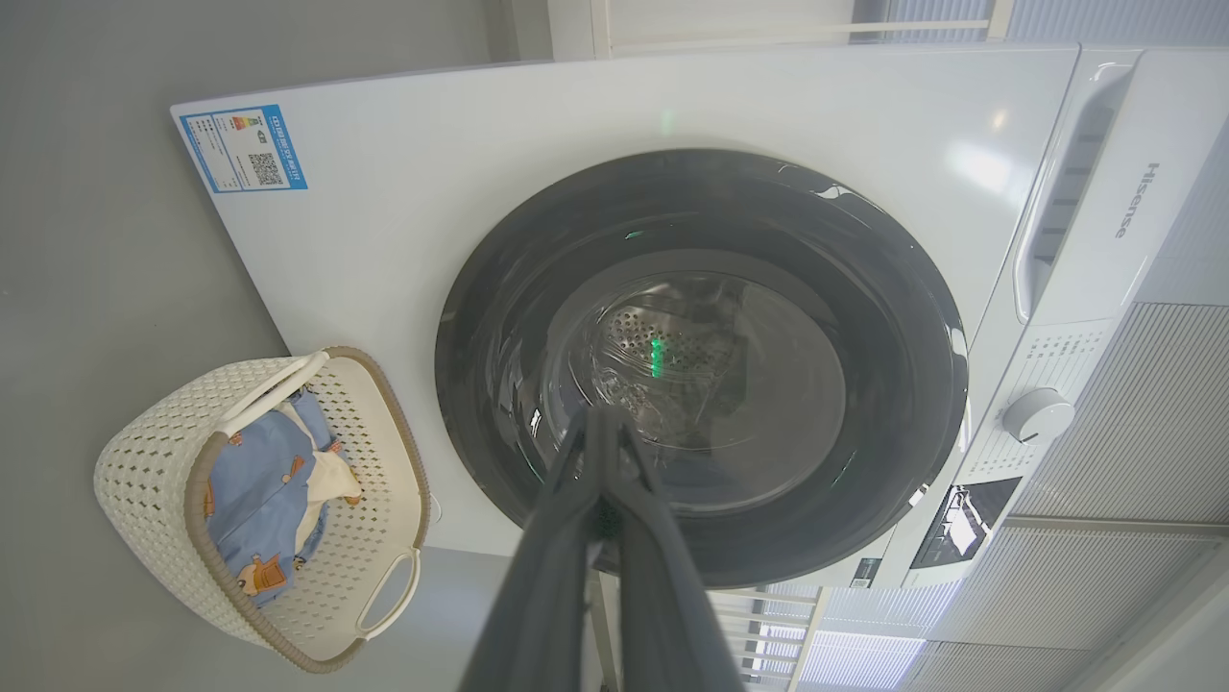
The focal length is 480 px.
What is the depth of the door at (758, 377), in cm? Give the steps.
True size ≈ 43.3 cm
Edges: (456, 279), (955, 441)
Apparent size = √((955 − 456)² + (441 − 279)²) = 525 px
Depth = focal length × true size ÷ apparent size = 480 × 43.3 ÷ 525 = 39.6 cm
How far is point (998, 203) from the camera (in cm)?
31.5
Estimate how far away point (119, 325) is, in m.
0.378
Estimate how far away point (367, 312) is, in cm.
47.1
